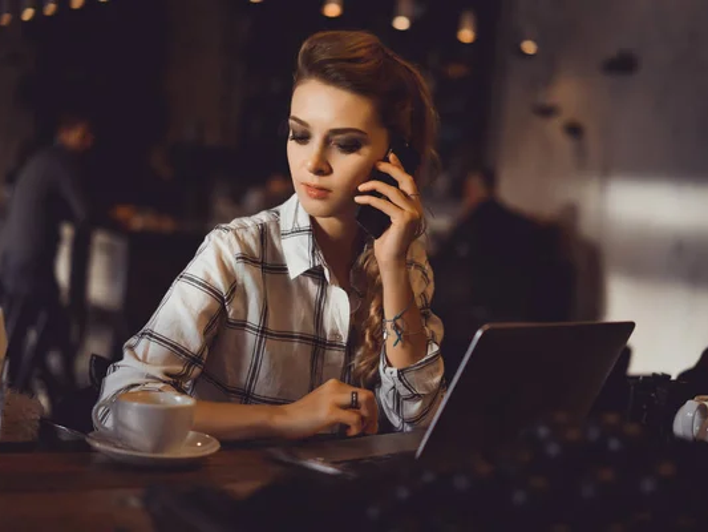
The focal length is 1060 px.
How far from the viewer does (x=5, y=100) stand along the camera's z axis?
382 inches

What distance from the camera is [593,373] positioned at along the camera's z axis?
4.76 ft

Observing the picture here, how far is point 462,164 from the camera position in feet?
28.2

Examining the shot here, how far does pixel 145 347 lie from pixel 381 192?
0.49 metres

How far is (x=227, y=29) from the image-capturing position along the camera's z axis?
10664mm

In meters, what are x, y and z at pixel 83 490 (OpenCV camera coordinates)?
(-0.31, 0.26, 1.22)

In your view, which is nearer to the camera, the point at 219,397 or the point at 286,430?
the point at 286,430

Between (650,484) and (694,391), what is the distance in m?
0.92

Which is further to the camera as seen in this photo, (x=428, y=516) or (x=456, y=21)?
(x=456, y=21)

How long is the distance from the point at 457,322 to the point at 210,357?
8.51 ft

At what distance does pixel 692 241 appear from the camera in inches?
239

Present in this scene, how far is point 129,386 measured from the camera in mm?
1628

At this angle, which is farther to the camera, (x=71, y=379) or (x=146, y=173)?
(x=146, y=173)

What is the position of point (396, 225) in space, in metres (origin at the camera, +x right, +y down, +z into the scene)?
(0.07, -0.07, 1.86)

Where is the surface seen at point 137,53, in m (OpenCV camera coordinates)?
(-2.14, -2.09, 10.46)

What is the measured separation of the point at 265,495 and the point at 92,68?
9690mm

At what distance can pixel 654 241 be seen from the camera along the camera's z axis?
647 cm

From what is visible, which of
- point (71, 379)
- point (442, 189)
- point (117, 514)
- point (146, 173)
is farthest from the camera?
point (146, 173)

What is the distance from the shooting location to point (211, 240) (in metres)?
1.89

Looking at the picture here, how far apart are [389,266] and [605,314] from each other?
5421mm

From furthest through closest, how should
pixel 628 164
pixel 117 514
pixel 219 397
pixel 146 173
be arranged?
pixel 146 173
pixel 628 164
pixel 219 397
pixel 117 514

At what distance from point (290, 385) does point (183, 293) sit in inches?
11.9

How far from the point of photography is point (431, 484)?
3.17ft
